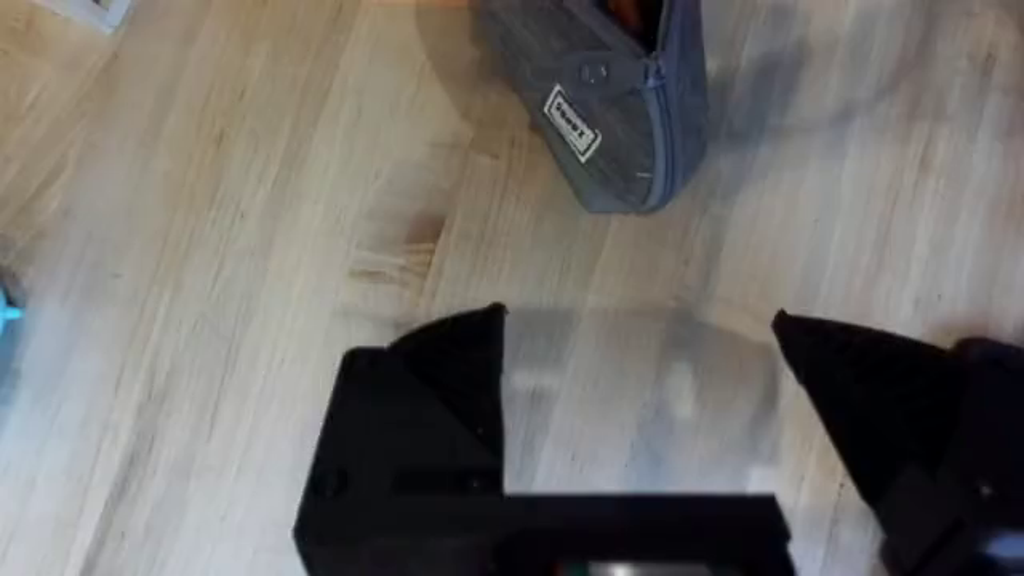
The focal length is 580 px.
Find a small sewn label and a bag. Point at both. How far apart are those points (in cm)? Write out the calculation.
Small sewn label: pixel (581, 136), depth ≈ 29.7 cm
Bag: pixel (610, 85), depth ≈ 25.8 cm
Gap across the image ≈ 1.4 cm
Depth gap = 29.7 − 25.8 = 3.9 cm
Straight-line distance = √(gap across the image² + depth gap²) = √(1.4² + 3.9²) = 4.1 cm
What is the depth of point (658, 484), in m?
0.32
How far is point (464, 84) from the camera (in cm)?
34.9
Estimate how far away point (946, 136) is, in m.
0.33
